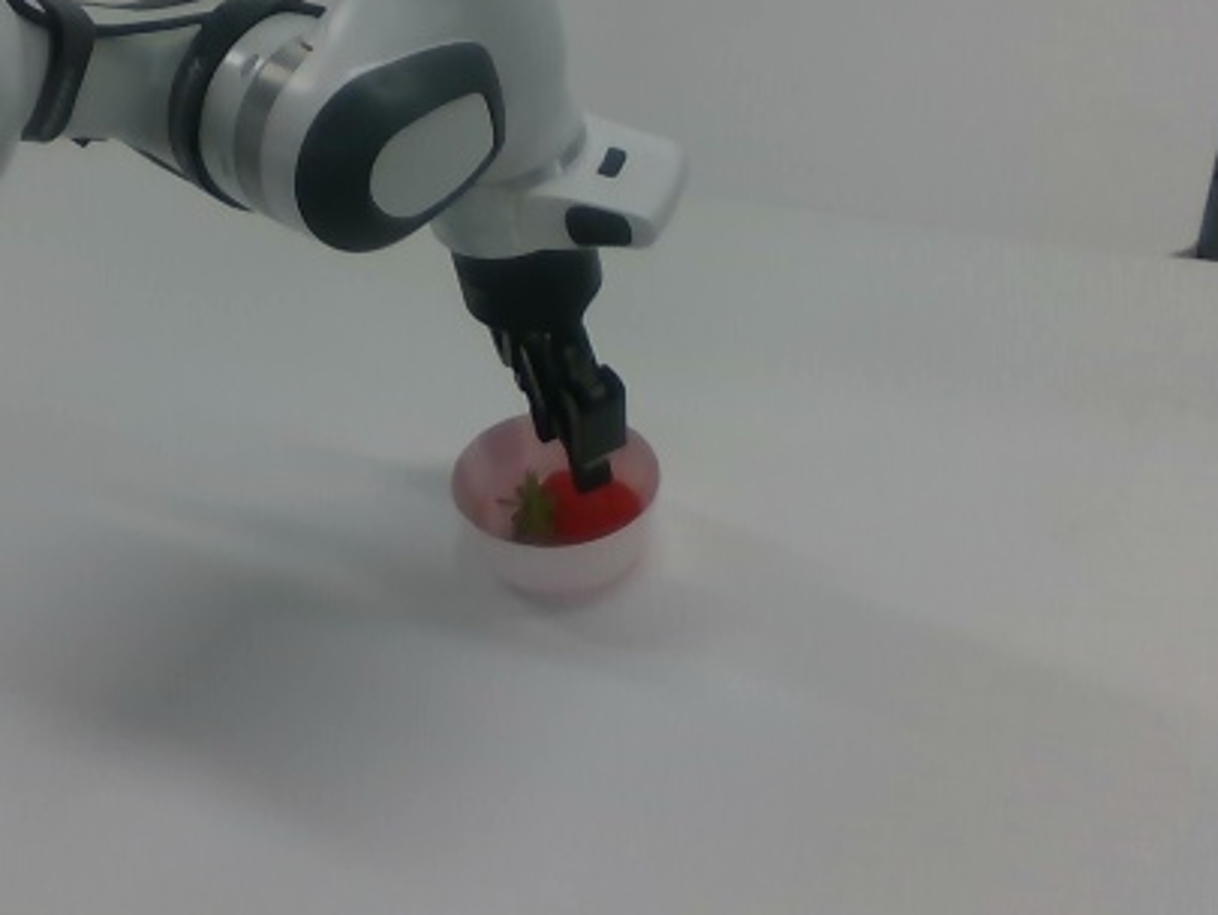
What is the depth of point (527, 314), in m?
0.92
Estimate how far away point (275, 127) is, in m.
0.79
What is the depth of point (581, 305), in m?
0.93
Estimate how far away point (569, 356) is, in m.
0.94
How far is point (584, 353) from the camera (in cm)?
93.9
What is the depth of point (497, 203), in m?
0.87
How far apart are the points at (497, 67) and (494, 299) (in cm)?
14.3
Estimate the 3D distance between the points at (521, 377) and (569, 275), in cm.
11.7
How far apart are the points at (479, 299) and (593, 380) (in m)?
0.07
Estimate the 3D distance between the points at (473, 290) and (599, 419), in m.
0.09
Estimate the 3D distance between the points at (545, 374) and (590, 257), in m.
0.07
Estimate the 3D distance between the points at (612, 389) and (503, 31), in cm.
20.8
